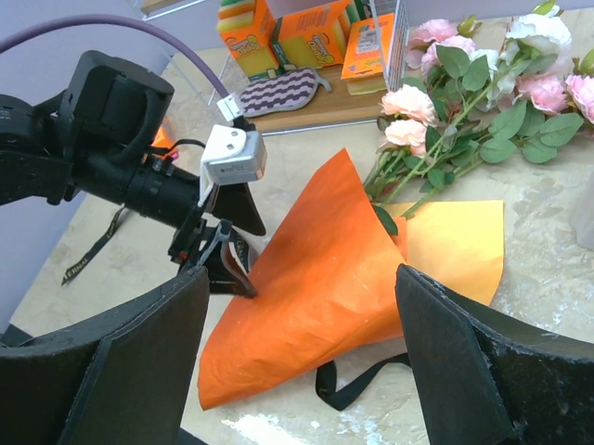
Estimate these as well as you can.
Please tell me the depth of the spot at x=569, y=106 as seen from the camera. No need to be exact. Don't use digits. four hundred eleven millimetres
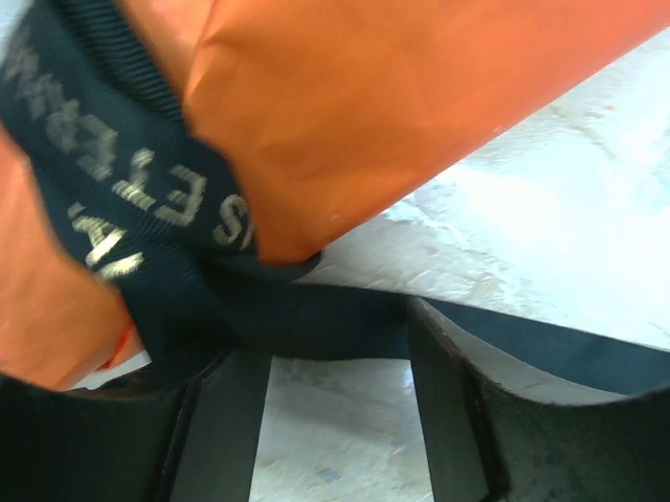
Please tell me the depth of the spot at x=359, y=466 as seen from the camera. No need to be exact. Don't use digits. one hundred sixty-eight millimetres
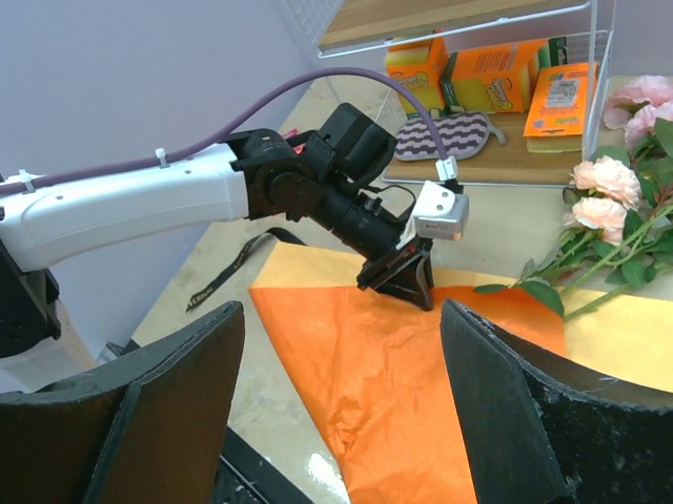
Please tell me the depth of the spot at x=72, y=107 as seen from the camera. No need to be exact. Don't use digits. six hundred thirty-five millimetres
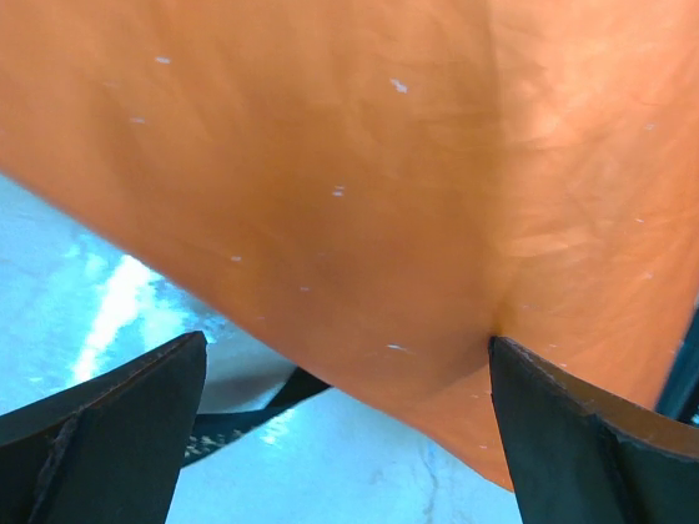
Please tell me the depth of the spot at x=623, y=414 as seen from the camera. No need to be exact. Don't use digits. eighty-three millimetres
